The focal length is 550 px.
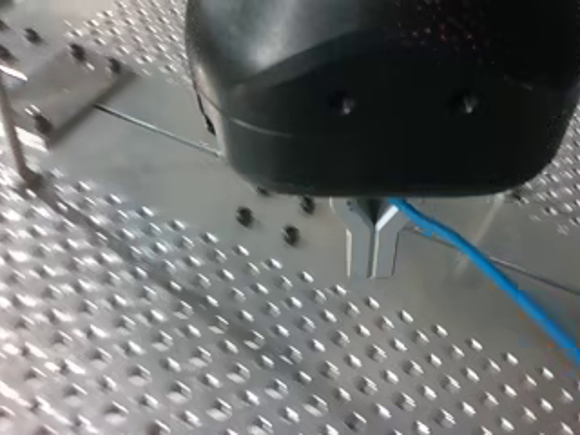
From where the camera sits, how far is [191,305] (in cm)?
28.8

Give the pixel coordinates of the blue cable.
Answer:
(530, 305)

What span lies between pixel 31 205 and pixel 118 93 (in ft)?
0.39

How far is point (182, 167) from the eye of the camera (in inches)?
14.23

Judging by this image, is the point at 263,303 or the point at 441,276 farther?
the point at 441,276

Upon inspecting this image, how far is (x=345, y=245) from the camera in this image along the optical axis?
334 millimetres

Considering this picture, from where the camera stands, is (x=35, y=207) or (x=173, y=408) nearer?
(x=173, y=408)

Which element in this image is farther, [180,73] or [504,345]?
[180,73]

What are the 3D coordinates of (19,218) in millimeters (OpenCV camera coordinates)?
(-147, 1, 312)

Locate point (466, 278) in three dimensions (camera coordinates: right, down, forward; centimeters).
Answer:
(10.9, 3.7, 33.1)

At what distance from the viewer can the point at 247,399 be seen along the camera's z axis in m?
0.26

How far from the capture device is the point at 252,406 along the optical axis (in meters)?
0.25

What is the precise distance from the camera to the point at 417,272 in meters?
0.33

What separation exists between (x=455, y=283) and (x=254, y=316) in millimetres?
125

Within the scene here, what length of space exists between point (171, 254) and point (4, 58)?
216mm

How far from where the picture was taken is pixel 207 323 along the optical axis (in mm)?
281

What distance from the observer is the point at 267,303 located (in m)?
0.29

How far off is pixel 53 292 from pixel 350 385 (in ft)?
0.51
